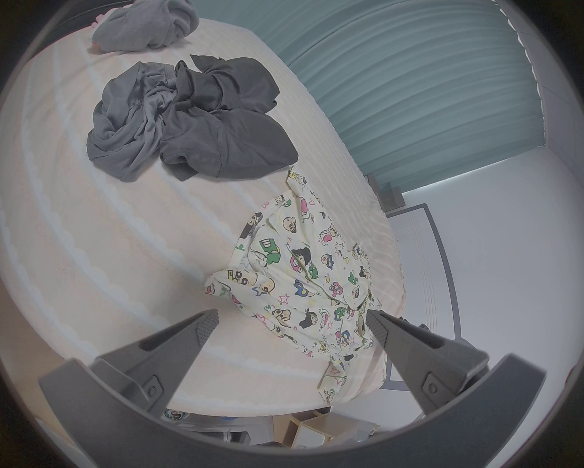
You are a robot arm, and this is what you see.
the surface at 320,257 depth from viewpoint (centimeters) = 38.3
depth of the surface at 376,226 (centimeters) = 92.0
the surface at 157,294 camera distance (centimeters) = 14.0
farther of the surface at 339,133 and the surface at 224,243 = surface at 339,133
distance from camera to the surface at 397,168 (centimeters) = 138.3
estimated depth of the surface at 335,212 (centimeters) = 55.6
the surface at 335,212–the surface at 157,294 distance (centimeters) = 54.2
